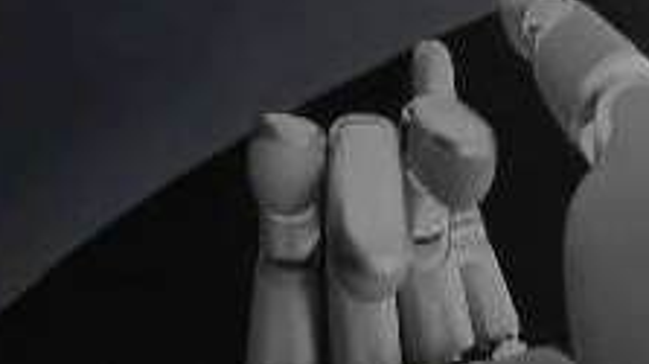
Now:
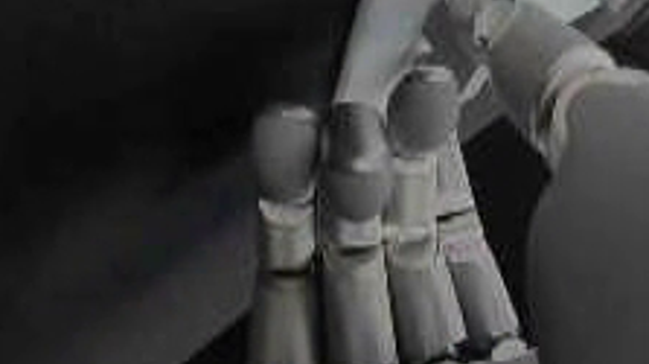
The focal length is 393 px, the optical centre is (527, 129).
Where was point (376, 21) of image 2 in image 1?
out of view
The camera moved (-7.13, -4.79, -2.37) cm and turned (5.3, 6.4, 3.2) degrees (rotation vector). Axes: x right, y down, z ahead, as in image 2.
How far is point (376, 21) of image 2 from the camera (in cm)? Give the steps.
Match in image 1: out of view, so can't triangulate
Depth ≈ 11.2 cm
